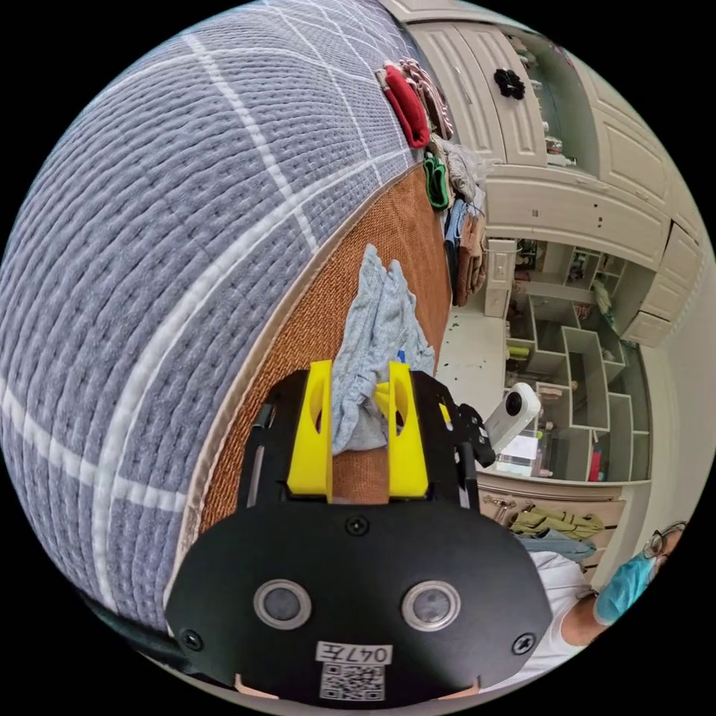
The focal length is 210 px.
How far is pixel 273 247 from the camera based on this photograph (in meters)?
0.20

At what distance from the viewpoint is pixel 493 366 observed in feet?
8.75

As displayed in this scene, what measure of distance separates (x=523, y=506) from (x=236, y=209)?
10.663 feet

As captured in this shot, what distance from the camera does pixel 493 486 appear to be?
211.5 cm

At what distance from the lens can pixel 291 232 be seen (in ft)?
0.69

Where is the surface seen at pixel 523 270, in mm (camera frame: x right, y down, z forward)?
(2880, -1650, 2793)

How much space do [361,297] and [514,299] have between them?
3935mm

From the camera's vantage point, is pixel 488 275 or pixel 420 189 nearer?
pixel 420 189

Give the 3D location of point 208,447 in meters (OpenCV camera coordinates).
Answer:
(-0.138, 0.075, 0.153)

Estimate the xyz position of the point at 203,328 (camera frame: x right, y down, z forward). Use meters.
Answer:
(-0.131, -0.030, 0.146)

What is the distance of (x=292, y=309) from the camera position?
0.763 feet

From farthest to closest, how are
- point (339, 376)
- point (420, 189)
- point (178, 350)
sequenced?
point (420, 189), point (339, 376), point (178, 350)

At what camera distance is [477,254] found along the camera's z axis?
1109mm

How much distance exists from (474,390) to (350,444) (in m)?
2.78

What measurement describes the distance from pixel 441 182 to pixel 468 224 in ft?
2.17

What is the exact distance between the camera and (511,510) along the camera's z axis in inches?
70.04

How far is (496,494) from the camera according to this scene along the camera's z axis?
78.69 inches

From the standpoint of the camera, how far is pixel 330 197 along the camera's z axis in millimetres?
258

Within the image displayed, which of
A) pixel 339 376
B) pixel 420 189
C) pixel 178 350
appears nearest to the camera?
pixel 178 350

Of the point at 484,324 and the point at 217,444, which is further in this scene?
the point at 484,324

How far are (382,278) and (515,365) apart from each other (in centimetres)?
343.6

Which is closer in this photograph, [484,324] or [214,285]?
[214,285]

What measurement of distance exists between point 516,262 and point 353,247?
3.77 m
